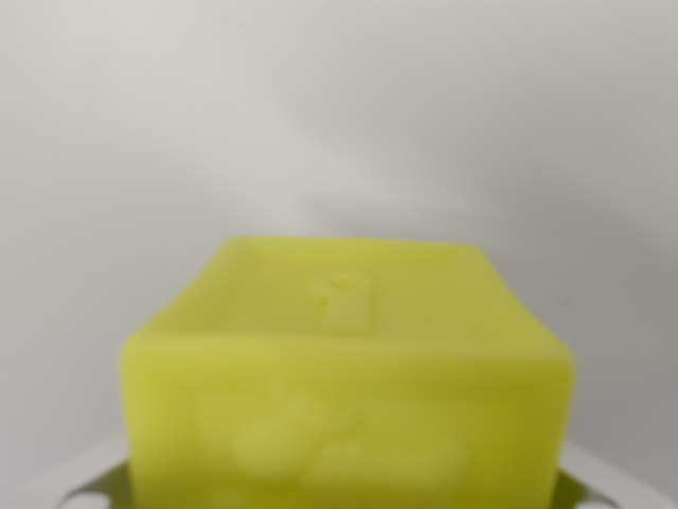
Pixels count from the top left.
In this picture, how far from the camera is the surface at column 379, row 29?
15.0 centimeters
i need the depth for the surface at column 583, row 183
16.0 centimeters
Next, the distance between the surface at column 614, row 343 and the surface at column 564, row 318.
1.9 centimeters
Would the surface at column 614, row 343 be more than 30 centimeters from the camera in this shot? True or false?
false
